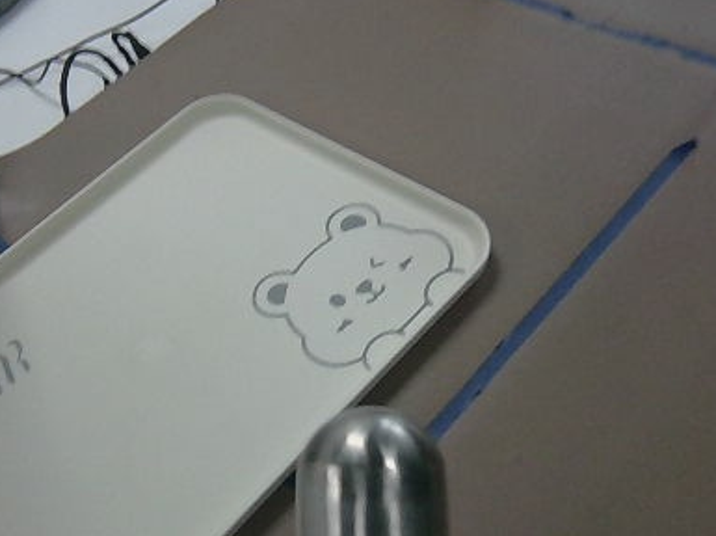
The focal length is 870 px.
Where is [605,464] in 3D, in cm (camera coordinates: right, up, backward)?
(11.9, -9.5, -42.2)

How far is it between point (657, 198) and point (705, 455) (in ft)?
0.543

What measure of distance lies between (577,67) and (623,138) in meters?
0.075

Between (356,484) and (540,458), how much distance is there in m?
0.329

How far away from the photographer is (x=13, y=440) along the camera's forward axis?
1.594 feet

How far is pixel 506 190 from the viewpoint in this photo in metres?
0.544

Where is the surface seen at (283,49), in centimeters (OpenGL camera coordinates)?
(-5.8, 17.0, -67.5)

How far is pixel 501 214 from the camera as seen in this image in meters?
0.531

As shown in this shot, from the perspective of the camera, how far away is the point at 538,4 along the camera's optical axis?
654 millimetres

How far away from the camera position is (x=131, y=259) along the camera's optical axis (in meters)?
0.559

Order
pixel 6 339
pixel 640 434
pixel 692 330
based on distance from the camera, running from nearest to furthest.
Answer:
pixel 640 434
pixel 692 330
pixel 6 339

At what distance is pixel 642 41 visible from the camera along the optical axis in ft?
1.991

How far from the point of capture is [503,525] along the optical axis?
411 millimetres

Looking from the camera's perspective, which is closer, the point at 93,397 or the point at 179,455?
the point at 179,455

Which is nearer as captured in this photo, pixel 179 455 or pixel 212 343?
pixel 179 455

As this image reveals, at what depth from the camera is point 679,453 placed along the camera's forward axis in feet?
1.378

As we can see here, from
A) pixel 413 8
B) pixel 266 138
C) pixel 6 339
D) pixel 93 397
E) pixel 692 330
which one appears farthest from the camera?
pixel 413 8

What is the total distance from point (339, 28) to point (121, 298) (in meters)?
0.282

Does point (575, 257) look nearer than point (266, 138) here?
Yes

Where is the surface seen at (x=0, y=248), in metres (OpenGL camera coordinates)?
(-0.248, 0.014, -0.589)

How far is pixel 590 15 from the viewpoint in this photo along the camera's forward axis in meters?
0.635

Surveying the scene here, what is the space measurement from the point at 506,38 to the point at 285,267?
24.6 cm

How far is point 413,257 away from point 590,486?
0.559 ft
